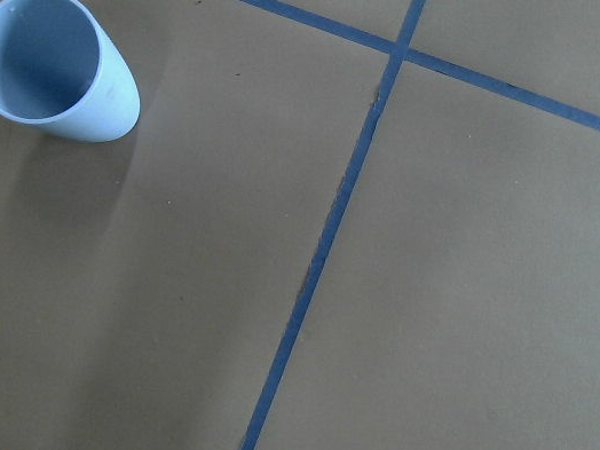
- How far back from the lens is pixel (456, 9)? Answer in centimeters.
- 40.9 centimeters
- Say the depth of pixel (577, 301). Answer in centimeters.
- 39.2 centimeters
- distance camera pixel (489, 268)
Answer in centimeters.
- 39.5 centimeters
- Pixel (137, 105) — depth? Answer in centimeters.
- 39.9 centimeters
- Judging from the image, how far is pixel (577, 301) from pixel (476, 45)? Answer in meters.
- 0.207 meters
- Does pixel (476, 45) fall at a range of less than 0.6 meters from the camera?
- yes
